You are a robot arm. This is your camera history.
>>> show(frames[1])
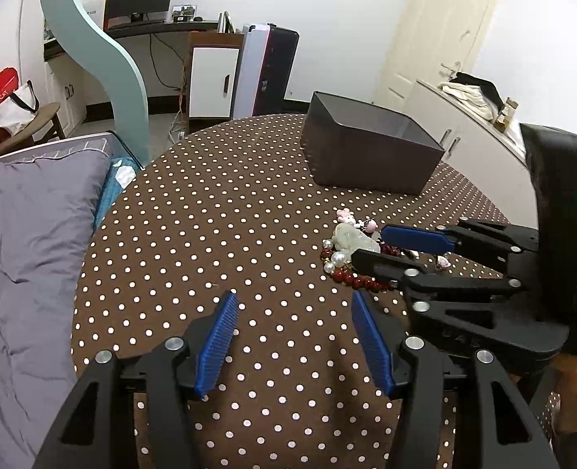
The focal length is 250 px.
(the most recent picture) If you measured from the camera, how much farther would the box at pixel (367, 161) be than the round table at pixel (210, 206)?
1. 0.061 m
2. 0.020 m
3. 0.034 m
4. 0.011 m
3

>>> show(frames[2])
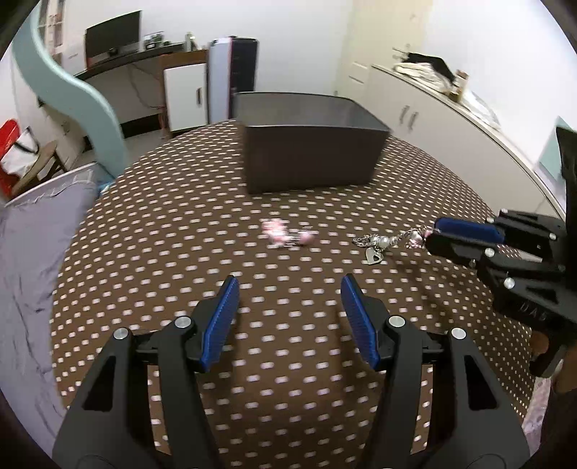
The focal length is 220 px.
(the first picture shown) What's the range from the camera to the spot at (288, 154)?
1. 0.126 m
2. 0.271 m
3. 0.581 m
2

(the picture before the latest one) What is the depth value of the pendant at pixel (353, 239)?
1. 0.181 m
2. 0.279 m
1

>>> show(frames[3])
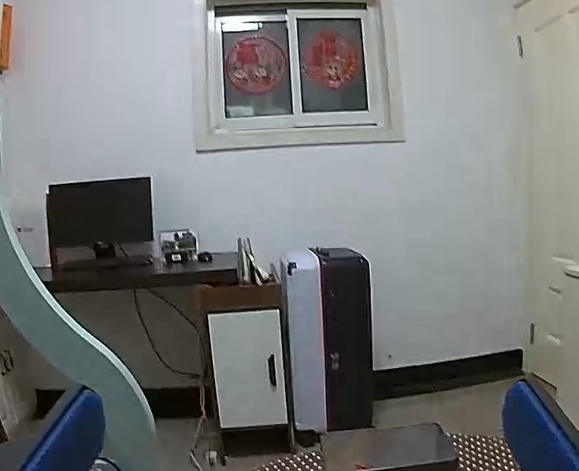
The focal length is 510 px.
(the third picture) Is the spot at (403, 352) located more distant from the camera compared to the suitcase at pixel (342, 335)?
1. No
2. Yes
2

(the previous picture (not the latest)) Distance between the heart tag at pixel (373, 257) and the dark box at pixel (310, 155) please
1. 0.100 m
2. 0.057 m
1

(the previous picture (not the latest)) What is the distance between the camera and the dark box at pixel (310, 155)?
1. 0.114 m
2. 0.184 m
2

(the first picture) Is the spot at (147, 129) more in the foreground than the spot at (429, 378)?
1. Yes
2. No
2

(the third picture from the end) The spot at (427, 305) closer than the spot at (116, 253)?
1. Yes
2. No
1

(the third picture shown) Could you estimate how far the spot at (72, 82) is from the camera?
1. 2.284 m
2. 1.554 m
1

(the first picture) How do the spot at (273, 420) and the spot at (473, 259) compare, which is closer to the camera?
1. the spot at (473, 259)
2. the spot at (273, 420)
2

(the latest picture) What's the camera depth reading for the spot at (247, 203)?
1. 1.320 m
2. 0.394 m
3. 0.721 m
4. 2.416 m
4

